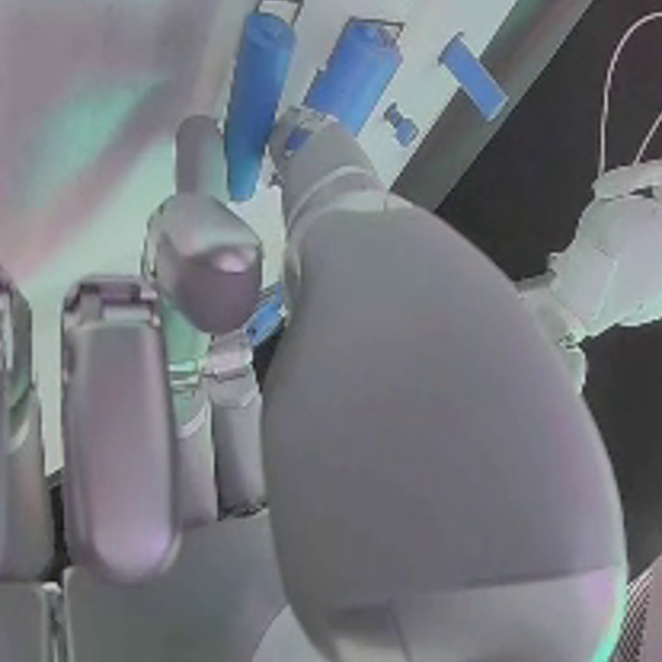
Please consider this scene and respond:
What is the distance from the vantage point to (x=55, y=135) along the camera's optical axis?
0.09m

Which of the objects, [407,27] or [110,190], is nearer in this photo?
[110,190]

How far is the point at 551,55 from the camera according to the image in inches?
22.91

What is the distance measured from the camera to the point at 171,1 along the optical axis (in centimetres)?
9.1

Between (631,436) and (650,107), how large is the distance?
0.65 m

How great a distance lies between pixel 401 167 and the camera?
37.7cm

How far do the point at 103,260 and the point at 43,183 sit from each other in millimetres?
51

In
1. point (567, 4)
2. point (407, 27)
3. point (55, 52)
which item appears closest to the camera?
point (55, 52)

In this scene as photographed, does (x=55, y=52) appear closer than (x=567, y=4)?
Yes

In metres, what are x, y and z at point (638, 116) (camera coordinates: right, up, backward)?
(0.514, 0.260, -0.577)

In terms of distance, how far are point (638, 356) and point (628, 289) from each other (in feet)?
2.26

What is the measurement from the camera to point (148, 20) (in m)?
0.09

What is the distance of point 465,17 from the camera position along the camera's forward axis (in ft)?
0.74

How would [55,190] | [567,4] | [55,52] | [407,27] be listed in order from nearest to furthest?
[55,52], [55,190], [407,27], [567,4]

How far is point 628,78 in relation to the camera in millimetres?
561

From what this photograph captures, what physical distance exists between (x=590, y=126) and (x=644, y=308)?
0.41m

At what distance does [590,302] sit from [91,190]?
392 mm

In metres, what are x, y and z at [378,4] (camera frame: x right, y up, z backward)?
(0.022, 0.106, -0.155)

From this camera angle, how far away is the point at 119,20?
84mm

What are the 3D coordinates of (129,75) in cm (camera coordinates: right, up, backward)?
(-5.4, 5.4, -9.9)

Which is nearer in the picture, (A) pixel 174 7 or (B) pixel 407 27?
(A) pixel 174 7

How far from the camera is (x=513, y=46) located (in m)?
0.37

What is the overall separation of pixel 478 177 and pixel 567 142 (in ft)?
0.57
